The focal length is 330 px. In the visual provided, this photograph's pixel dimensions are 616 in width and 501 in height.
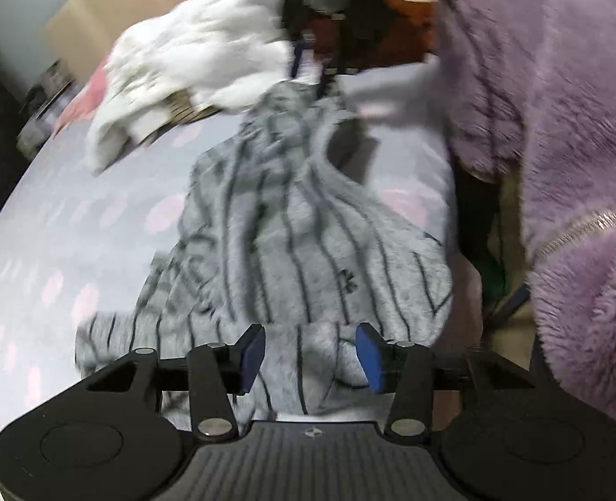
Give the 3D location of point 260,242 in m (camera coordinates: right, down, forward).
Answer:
(-0.038, -0.007, 0.261)

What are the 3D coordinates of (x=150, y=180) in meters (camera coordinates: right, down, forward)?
(-0.255, -0.113, 0.482)

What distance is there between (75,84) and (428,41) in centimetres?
191.9

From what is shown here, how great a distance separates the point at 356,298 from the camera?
23.2cm

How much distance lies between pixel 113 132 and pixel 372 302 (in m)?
0.603

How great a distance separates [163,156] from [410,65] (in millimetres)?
429

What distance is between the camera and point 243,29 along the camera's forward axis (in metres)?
0.398

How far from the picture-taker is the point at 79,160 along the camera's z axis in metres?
0.740

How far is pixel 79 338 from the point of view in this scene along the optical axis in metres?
0.233

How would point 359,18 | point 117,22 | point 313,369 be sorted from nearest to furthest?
point 313,369, point 359,18, point 117,22

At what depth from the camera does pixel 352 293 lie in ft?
0.770

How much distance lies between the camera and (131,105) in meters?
0.519

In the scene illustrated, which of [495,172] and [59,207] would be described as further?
[59,207]

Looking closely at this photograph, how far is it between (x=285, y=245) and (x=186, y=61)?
1.245 feet

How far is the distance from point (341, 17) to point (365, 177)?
0.169 meters

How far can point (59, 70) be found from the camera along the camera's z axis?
1.312 m

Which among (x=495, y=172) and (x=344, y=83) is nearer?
(x=495, y=172)

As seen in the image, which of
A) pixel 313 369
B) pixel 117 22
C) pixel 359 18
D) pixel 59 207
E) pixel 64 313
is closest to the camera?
pixel 313 369

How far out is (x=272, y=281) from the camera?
24.0 cm

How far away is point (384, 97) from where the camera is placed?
396 millimetres

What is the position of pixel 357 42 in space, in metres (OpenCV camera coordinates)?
(0.048, -0.203, 0.272)

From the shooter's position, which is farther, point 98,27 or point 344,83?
point 98,27

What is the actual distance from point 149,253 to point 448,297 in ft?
1.124
